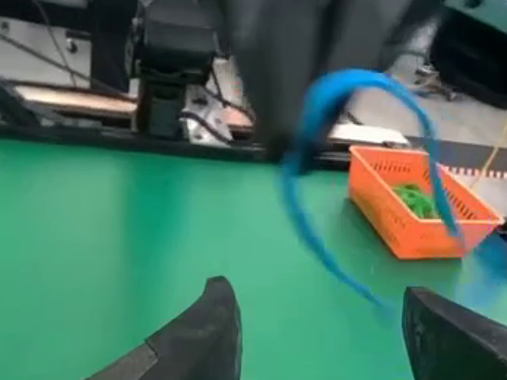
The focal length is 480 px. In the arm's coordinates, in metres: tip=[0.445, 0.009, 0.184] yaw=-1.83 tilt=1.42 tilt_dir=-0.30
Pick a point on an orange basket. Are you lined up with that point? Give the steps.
Orange basket: at (425, 241)
Spot straight below the gripper: below the image
Gap right in the image: about 0.163 m
Gap up in the image: about 0.307 m
Image right, in the arm's axes = (cos(yaw), sin(yaw)) = (cos(-1.83), sin(-1.83)) = (-0.256, -0.967)
Image up, in the arm's axes = (-sin(yaw), cos(yaw)) = (0.967, -0.256)
Move = gap right * image right + gap up * image up = 0.163 * (-0.256, -0.967) + 0.307 * (0.967, -0.256) = (0.255, -0.236) m
New position = tip + move = (0.445, 0.009) + (0.255, -0.236) = (0.700, -0.227) m
Length of the move = sqrt(0.255^2 + (-0.236)^2) = 0.347 m
Lined up (within 0.02 m)? 0.347 >= 0.02, so no
